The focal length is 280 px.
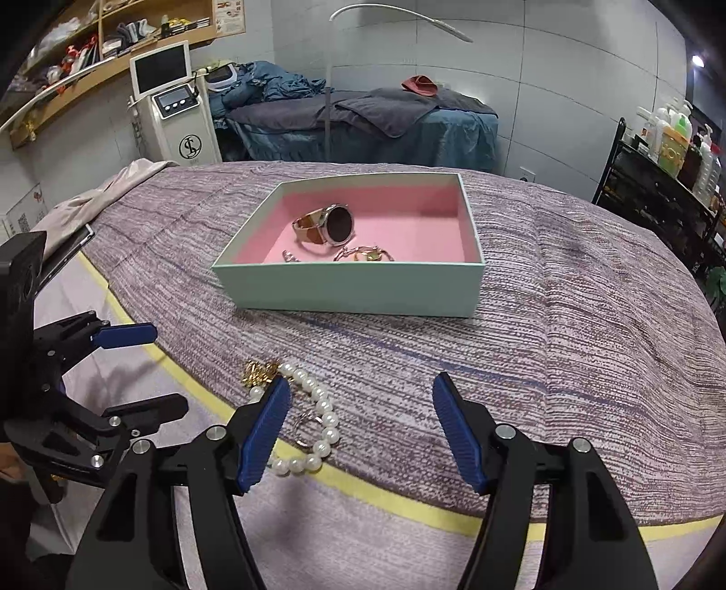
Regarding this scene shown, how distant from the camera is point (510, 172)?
108.0 centimetres

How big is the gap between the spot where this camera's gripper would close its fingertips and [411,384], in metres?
0.04

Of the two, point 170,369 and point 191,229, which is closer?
point 170,369

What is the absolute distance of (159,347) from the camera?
0.20m

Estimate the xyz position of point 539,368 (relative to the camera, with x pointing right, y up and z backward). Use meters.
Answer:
(0.114, -0.041, -0.150)

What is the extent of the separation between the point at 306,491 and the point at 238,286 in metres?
0.16

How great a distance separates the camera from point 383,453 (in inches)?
5.30

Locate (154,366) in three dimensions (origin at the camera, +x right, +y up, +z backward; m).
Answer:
(-0.182, -0.053, -0.189)

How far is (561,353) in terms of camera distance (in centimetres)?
15.6

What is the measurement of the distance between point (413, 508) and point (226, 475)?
0.10 metres

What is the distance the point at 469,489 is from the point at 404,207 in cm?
26.3

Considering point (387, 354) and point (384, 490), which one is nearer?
point (384, 490)

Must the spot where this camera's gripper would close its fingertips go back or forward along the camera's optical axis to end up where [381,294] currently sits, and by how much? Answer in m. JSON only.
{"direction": "forward", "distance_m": 0.056}

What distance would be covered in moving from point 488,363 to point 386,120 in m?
0.78

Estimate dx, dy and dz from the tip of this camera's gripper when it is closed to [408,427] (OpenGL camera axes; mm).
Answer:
(24, -31, -14)

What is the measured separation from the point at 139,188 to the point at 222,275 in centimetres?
63.5

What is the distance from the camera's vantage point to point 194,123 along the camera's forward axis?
3.328 feet

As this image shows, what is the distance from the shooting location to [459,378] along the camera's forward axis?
16.0cm

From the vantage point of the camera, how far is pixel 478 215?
273mm

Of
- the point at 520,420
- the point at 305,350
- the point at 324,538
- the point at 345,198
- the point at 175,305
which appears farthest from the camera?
the point at 345,198

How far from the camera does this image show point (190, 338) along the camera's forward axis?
208 mm

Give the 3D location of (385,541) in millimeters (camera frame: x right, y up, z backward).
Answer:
(11, -115, -99)

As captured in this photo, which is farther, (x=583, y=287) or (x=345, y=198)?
(x=345, y=198)

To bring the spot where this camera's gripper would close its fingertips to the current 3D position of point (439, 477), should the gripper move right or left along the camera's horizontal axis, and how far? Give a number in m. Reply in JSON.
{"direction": "right", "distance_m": 0.039}

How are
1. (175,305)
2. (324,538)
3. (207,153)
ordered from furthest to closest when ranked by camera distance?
(207,153)
(175,305)
(324,538)

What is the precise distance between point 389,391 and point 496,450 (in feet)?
0.31

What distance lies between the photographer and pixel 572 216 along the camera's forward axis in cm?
26.5
